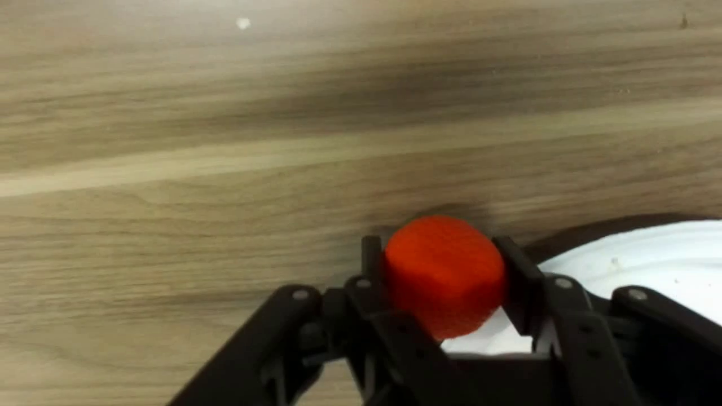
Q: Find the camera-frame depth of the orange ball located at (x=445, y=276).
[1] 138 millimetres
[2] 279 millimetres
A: 1
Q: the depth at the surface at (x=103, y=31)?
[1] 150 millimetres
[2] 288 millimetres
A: 1
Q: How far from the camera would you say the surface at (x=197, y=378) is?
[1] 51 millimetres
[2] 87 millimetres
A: 2
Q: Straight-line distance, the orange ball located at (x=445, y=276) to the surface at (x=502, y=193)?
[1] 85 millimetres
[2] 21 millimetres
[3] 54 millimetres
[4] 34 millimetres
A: 3
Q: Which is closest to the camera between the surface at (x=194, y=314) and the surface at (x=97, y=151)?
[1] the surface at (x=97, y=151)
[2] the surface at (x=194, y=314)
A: 1
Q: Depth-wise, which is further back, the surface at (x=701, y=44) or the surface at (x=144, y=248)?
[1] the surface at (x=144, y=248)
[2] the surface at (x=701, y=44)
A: 1
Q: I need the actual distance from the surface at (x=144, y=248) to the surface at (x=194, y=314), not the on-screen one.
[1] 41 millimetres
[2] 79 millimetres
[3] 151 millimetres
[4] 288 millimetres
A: 1
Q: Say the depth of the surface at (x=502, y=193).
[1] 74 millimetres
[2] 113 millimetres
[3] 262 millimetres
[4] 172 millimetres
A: 4
